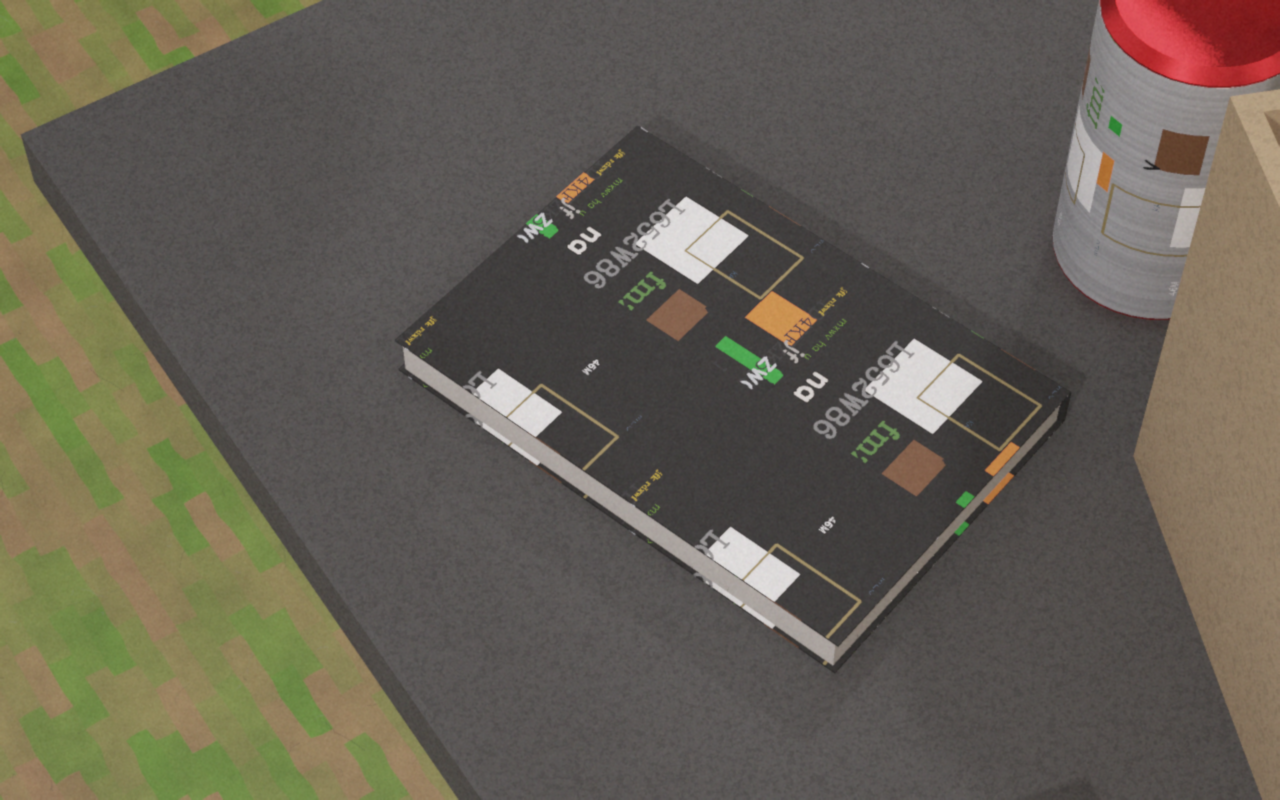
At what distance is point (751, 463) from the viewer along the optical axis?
2.659ft

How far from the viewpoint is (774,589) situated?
0.782 m

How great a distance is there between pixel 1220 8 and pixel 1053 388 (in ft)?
0.436

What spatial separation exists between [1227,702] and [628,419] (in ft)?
0.680

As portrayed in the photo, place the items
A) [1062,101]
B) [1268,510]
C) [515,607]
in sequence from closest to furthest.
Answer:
[1268,510], [515,607], [1062,101]

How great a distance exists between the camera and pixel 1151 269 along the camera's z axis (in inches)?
33.12

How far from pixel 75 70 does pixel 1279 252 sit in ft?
5.433

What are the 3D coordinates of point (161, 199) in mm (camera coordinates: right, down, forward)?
(-169, -71, 899)

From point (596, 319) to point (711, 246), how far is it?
0.164ft

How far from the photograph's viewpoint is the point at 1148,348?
33.84 inches

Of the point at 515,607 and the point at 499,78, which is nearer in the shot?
the point at 515,607

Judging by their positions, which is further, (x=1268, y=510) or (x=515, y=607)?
(x=515, y=607)

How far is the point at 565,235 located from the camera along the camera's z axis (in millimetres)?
867

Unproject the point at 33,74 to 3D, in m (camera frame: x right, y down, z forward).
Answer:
(-0.519, -0.279, 2.176)

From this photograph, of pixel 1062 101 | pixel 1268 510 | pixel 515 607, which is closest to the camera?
pixel 1268 510

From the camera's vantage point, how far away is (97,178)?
35.64 inches

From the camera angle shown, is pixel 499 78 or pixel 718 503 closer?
pixel 718 503

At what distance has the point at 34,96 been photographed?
216.1 centimetres

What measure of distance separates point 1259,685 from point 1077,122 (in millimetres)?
199

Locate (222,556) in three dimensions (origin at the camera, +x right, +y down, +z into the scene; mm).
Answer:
(-309, 116, 1882)

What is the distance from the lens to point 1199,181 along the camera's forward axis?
2.641ft

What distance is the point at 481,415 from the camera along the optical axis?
83.7cm

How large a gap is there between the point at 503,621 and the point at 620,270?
0.134m
